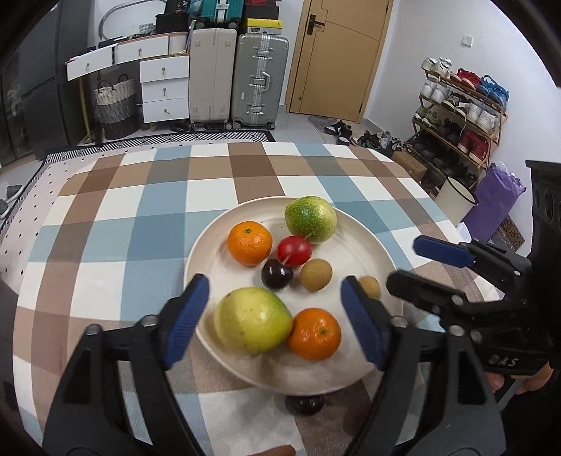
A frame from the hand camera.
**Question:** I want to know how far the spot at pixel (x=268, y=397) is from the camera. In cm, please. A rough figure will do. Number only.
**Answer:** 14

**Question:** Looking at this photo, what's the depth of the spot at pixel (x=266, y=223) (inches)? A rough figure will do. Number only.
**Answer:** 10

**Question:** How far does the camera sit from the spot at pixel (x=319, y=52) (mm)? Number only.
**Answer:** 1704

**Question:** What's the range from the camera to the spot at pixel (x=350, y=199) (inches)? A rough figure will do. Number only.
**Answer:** 14

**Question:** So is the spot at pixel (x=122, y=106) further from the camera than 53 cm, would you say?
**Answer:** Yep.

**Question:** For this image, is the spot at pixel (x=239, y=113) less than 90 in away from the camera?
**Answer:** Yep.

